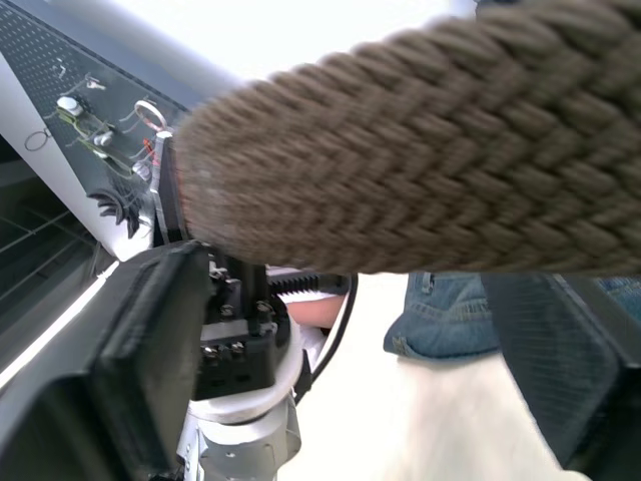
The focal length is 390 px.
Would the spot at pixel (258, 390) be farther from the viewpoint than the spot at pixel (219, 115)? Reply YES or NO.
YES
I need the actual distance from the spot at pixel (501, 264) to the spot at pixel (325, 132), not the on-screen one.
3.4 cm
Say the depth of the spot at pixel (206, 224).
7.6 cm
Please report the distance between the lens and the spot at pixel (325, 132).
5.7 cm
